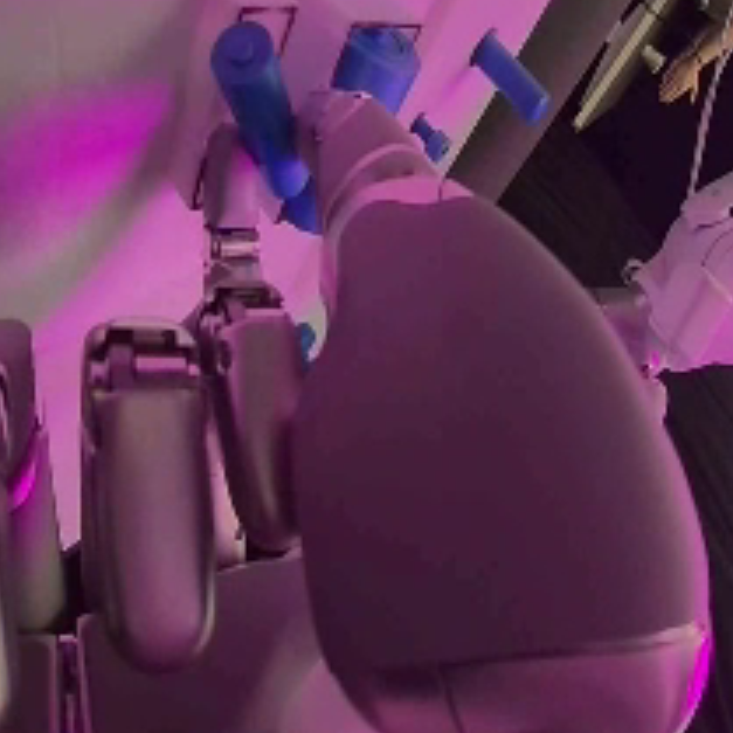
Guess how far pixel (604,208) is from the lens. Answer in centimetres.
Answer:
215.2 centimeters
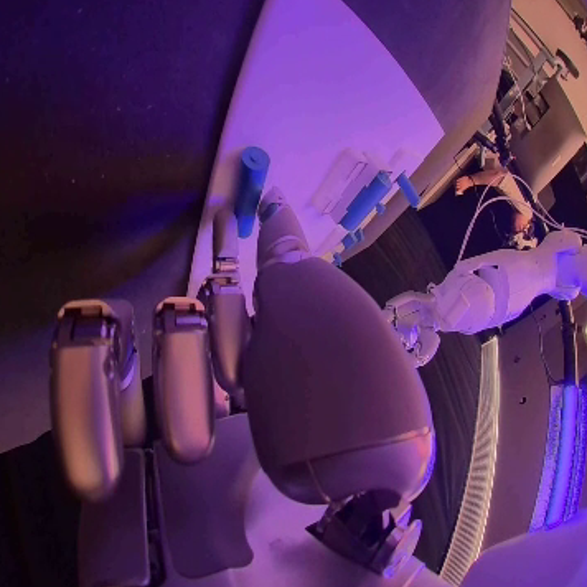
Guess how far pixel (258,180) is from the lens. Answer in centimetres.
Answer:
10.2 centimeters
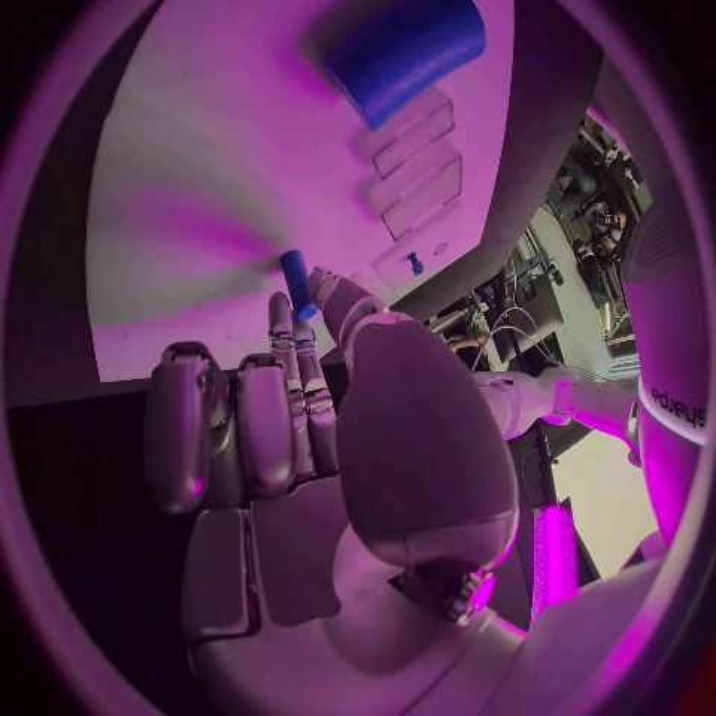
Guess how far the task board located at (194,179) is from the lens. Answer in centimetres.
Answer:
6.4 centimeters
